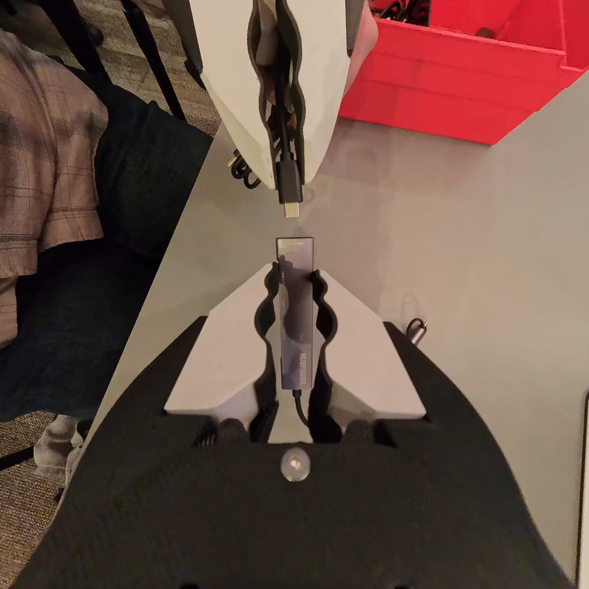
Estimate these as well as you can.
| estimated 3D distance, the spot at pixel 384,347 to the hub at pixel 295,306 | 7.7 cm |
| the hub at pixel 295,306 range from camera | 15.2 cm |
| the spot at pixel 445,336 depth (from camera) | 25.5 cm |
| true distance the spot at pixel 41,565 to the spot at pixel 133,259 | 36.1 cm |
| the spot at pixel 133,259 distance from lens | 34.0 cm |
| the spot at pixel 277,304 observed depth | 25.6 cm |
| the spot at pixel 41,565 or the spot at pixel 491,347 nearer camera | The spot at pixel 41,565 |
